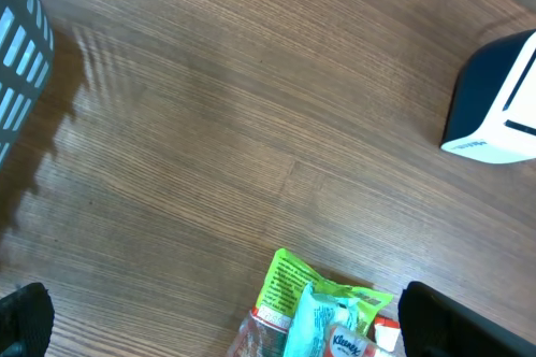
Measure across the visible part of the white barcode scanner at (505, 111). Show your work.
True span ≈ 12.5 cm
Opposite edges: (505, 38), (505, 162)
Apparent span = 162 − 38 = 124 px
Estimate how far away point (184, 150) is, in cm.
33.4
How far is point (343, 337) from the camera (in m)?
0.306
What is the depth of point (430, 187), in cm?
38.9
